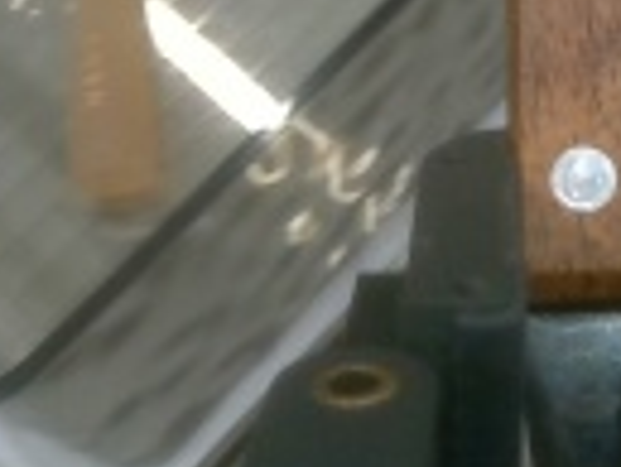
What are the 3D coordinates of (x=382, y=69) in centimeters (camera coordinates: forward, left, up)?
(18.1, -1.3, 2.8)

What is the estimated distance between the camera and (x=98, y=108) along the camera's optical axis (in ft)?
0.807

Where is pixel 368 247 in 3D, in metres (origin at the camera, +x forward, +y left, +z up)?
(0.232, -0.013, -0.003)

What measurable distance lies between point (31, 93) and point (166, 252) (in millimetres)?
116

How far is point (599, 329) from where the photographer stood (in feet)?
0.278

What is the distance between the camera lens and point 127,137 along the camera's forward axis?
0.802ft

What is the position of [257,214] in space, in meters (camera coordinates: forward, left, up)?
(0.179, 0.008, 0.003)

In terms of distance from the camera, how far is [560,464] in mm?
86

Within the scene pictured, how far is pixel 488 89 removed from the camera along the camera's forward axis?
0.754 ft

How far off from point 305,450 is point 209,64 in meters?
0.203

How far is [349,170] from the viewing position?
19.9 centimetres

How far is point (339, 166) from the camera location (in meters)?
0.193

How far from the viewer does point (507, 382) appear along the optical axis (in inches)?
2.85

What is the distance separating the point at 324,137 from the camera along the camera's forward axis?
179 millimetres

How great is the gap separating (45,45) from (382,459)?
0.734 ft
